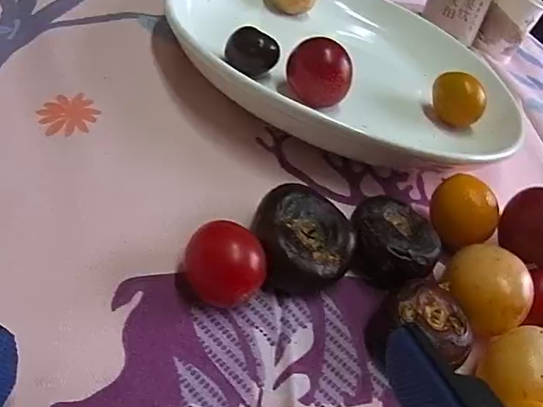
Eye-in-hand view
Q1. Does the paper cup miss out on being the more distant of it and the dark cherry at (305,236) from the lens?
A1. no

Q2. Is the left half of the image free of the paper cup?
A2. yes

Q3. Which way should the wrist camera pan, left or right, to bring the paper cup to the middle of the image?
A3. right

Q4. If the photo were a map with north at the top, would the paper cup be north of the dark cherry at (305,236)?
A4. yes

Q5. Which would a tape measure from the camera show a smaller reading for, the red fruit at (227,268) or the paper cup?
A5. the red fruit

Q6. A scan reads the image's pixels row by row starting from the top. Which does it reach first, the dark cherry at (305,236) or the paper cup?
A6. the paper cup

